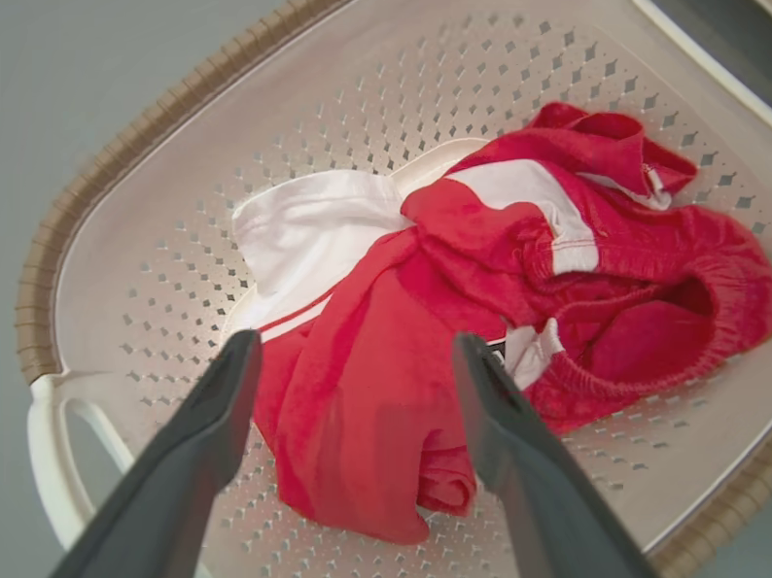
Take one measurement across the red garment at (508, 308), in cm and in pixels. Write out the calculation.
Physical span ≈ 24.5 cm
Endpoints: (271, 447), (685, 206)
Span in the image = √((685 - 271)² + (447 - 206)²) = 479 px
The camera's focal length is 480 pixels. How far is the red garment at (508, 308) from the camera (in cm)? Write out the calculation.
Depth = focal length · physical span / span in the image = 480 · 24.5 / 479 = 24.6 cm
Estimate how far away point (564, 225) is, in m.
0.26
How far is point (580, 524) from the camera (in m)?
0.06
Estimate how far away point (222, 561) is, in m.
0.18
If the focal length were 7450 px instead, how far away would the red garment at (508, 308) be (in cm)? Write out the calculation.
Depth = focal length · physical span / span in the image = 7450 · 24.5 / 479 = 381.1 cm
